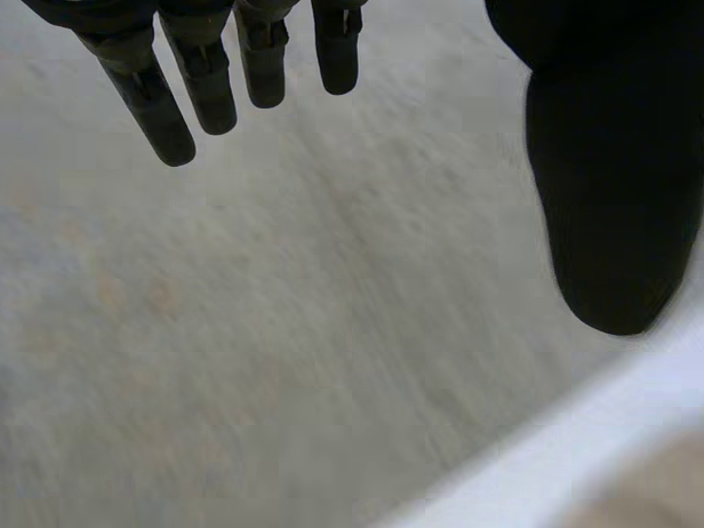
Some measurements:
Prompt: Say which is nearer to the lens: the point at (570, 439) or the point at (72, 509).
Response: the point at (72, 509)

Prompt: Say which is nearer to the lens: the point at (321, 97) or the point at (109, 357).
Response: the point at (109, 357)

Prompt: What's the distance from my viewpoint to the point at (46, 204) (centimetres)?
Response: roughly 55.9 centimeters

Prompt: how far away is the point at (689, 397) from the camera in this shot
Measure in centimetres.
Response: roughly 58.9 centimeters

Prompt: How far away from the viewer does the point at (386, 486) sit (centimetres)?
Response: roughly 58.1 centimeters

